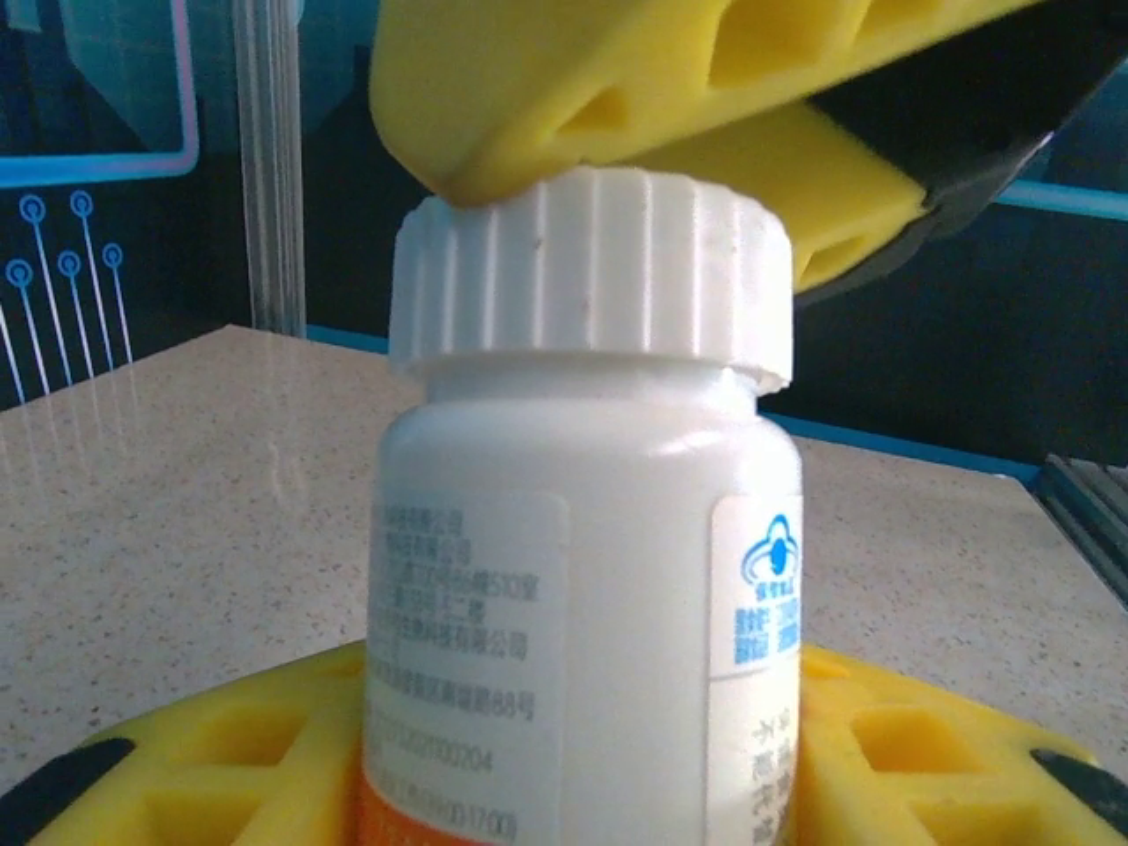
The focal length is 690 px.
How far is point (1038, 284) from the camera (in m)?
0.540
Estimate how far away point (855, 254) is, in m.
0.102
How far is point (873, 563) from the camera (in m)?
0.408
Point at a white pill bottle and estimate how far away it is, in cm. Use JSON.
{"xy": [566, 584], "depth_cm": 5.3}
